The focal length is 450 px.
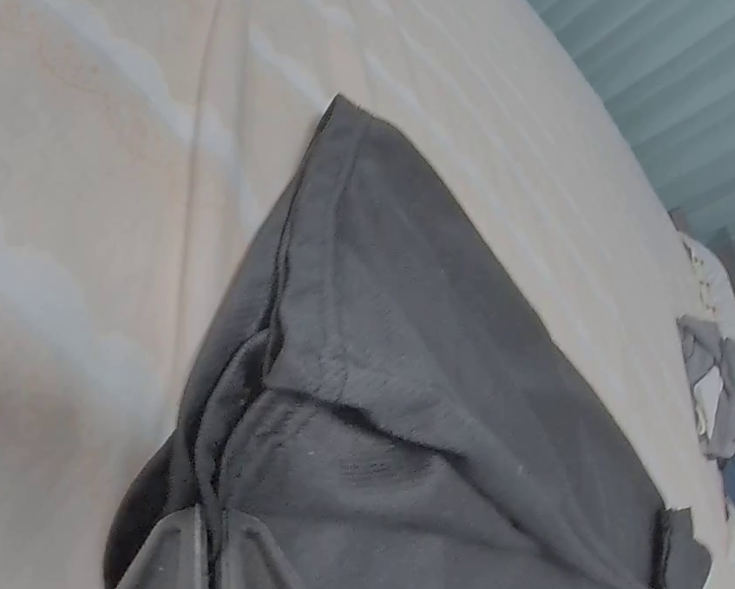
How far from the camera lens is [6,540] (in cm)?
6.1

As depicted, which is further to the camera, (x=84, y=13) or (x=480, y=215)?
(x=480, y=215)

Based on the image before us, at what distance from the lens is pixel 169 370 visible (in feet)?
0.318

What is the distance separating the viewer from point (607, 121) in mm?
1091

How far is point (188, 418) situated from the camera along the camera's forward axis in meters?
0.096

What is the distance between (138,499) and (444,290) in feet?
0.425

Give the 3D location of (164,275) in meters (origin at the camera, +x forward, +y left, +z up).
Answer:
(0.104, 0.050, 0.005)

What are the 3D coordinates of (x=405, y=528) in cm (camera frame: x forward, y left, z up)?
(13.2, -1.5, -7.0)

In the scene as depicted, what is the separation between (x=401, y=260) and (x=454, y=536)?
9.6 centimetres

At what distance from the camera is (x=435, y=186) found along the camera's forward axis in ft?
0.622

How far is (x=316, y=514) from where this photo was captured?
11.1 centimetres

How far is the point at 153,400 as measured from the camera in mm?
92

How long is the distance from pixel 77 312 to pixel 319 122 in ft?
0.390

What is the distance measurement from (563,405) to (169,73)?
0.227 metres

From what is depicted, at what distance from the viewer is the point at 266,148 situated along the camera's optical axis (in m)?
0.149

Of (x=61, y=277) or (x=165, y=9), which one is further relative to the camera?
(x=165, y=9)

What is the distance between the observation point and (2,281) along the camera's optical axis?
0.074 m

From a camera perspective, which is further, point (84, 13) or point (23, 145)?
point (84, 13)

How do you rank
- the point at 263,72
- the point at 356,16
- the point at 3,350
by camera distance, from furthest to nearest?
the point at 356,16
the point at 263,72
the point at 3,350

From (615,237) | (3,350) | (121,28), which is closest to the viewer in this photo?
(3,350)

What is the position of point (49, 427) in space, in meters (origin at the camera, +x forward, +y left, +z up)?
(0.073, 0.063, -0.028)

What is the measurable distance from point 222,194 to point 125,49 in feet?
0.196

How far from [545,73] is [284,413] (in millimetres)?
715
